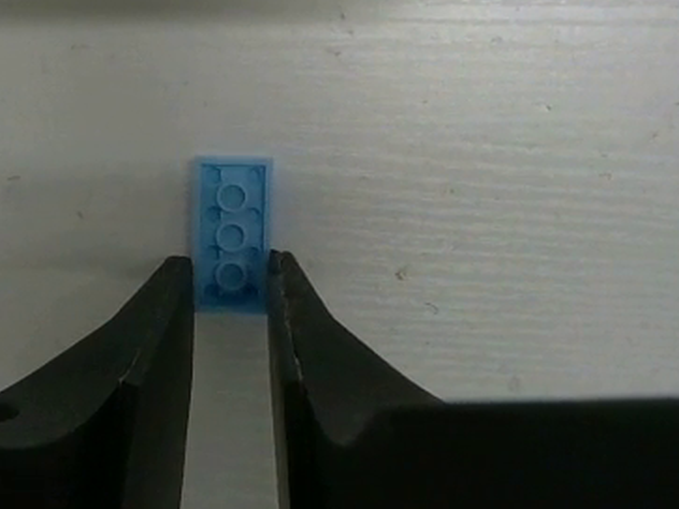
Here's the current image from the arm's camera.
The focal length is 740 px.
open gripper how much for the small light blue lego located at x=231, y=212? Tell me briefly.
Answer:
Maybe 1.5 cm.
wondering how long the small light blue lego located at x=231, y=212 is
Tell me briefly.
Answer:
It's 3.1 cm long.
